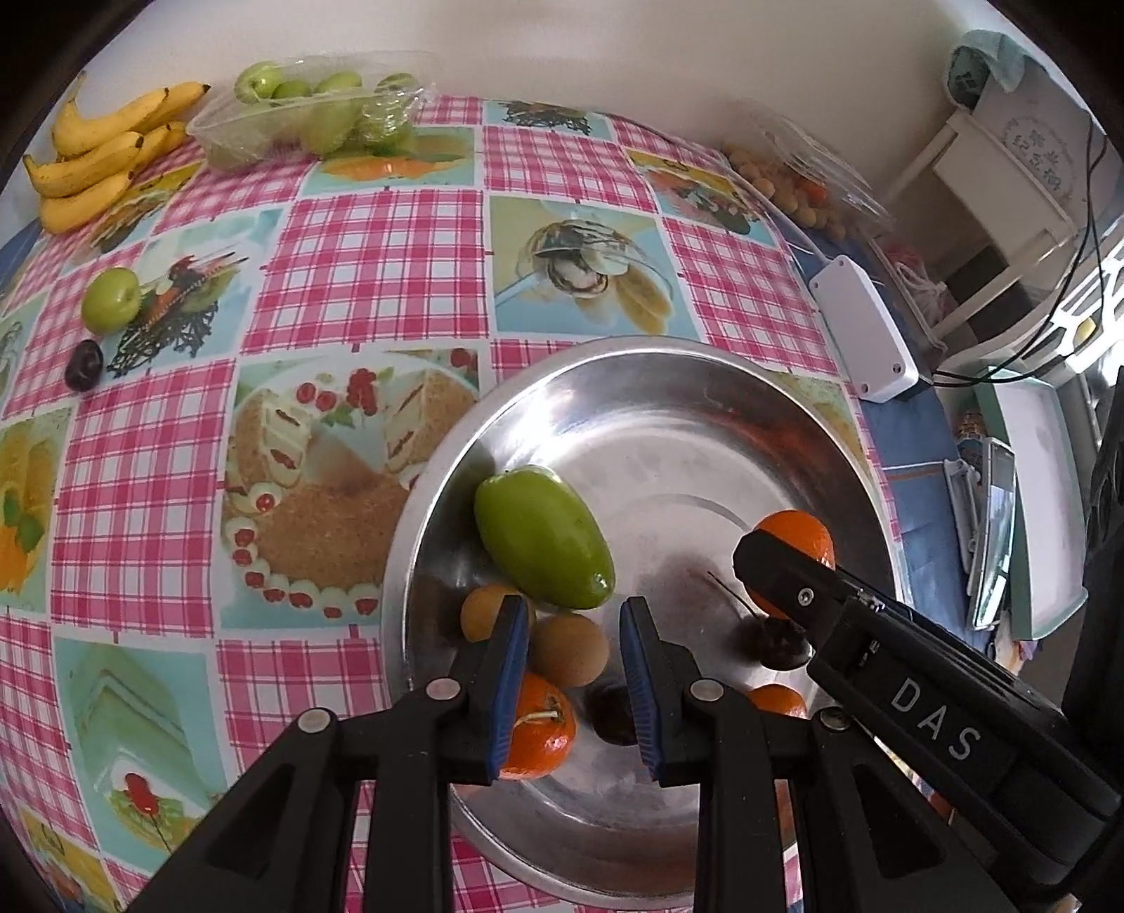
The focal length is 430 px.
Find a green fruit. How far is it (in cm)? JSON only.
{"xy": [536, 527], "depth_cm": 13.4}
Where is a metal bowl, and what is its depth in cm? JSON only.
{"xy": [676, 442], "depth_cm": 19.4}
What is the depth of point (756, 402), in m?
0.19
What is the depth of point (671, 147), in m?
0.31
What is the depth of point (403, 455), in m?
0.16
